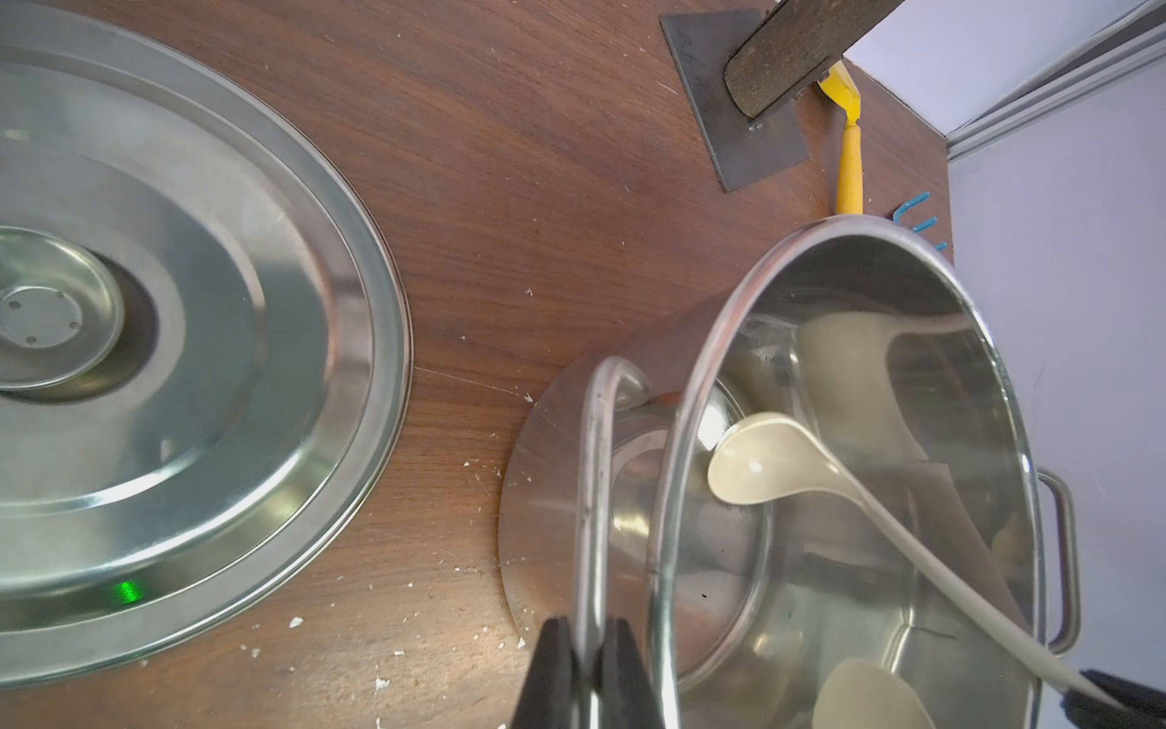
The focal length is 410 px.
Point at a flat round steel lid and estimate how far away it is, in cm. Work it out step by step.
Pixel: (190, 380)
Edge pixels: (205, 67), (205, 629)
Size in the image = 629 - 67 = 562 px
True size ≈ 25.4 cm
Distance = focal length * true size / size in the image = 410 * 25.4 / 562 = 18.5 cm
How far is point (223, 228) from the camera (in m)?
0.201
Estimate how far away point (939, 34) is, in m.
0.515
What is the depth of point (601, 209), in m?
0.323
